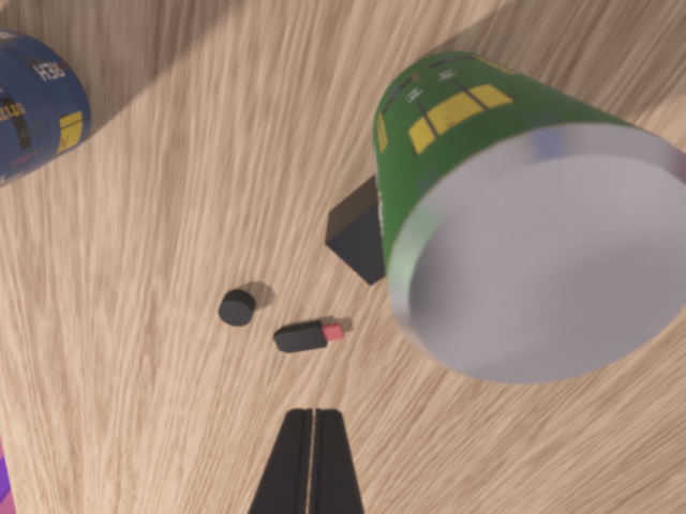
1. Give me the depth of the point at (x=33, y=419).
roughly 32 cm
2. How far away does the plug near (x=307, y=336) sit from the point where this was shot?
roughly 25 cm
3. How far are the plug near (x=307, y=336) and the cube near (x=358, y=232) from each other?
roughly 10 cm
